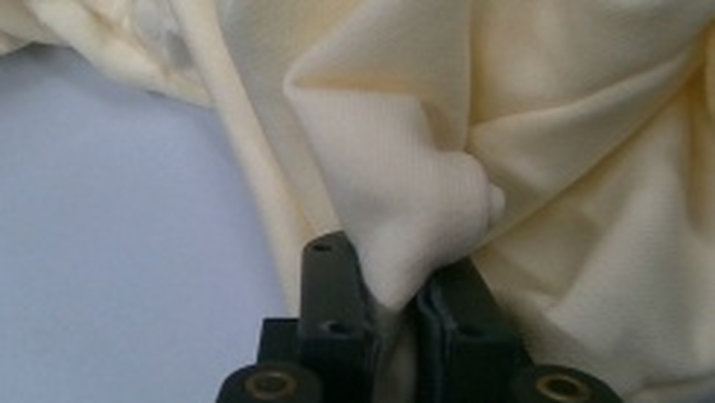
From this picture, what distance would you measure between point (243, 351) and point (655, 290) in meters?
0.08

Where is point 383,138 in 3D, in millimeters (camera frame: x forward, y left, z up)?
(86, -3, 8)

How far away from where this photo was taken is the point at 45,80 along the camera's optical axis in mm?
179

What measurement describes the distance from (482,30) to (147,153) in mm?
99

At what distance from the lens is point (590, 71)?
3.46 inches

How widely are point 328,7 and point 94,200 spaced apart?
0.321ft

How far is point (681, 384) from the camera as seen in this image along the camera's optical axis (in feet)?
0.30

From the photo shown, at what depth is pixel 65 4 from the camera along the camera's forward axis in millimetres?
174

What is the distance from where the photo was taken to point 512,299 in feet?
0.32

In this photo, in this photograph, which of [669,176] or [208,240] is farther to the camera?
[208,240]

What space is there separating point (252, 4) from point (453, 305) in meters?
0.05

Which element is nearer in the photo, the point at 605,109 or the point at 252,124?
the point at 605,109

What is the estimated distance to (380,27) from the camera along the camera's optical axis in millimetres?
84

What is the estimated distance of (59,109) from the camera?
173mm

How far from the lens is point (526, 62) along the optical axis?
0.297 ft

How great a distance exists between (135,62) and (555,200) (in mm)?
119

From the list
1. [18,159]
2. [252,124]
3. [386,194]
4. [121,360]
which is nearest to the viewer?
[386,194]

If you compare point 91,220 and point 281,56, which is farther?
point 91,220

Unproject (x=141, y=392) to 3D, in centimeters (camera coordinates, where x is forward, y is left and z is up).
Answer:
(13.8, 4.9, -4.3)

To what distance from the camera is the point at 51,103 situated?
17.5 cm

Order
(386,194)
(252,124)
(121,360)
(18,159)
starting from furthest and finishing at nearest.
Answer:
(18,159) → (121,360) → (252,124) → (386,194)

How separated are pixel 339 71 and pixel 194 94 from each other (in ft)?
0.28

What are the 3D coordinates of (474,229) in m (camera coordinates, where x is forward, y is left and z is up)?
(0.088, -0.016, -0.004)
